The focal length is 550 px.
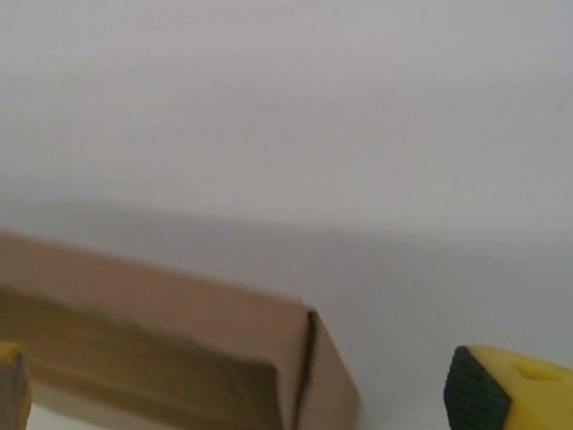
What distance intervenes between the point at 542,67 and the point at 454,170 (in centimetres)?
8.6

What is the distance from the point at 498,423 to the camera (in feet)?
0.273

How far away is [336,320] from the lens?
0.270 meters

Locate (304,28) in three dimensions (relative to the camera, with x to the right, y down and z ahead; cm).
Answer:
(1.3, -12.9, 37.7)

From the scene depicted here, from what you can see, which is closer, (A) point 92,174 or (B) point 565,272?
(B) point 565,272

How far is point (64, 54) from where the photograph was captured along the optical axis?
16.60 inches

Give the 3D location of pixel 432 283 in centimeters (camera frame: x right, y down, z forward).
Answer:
(6.8, 3.2, 27.0)

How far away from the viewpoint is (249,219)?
0.309m

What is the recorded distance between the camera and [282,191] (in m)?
0.313

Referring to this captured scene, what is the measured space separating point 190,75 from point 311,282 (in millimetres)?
180

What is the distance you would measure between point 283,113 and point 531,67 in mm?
144

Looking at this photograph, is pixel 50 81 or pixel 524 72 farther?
pixel 50 81

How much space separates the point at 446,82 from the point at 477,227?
9.6 centimetres

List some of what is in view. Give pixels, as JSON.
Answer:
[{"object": "box", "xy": [133, 327]}]

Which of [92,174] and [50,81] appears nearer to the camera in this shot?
[92,174]

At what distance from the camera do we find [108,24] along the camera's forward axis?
0.429 meters

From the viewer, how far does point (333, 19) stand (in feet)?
1.235

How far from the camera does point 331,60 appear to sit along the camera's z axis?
1.171 ft
